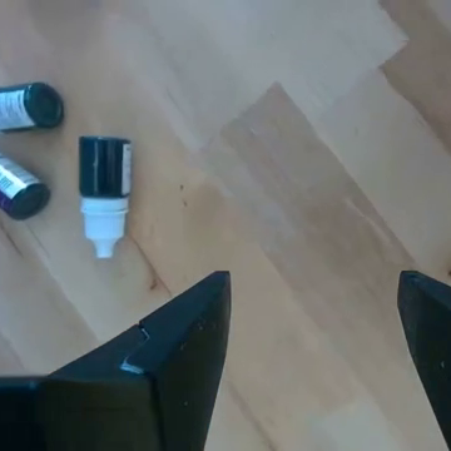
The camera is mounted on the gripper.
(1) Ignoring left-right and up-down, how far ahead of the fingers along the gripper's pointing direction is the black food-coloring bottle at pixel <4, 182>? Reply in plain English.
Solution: Measured along the approach axis, the fingertips are short of the black food-coloring bottle at pixel <4, 182> by 64mm.
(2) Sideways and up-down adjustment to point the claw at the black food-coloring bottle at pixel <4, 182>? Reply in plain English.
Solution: The in-plane displacement between the gripper axis and the black food-coloring bottle at pixel <4, 182> amounts to 124mm to the left and 14mm up.
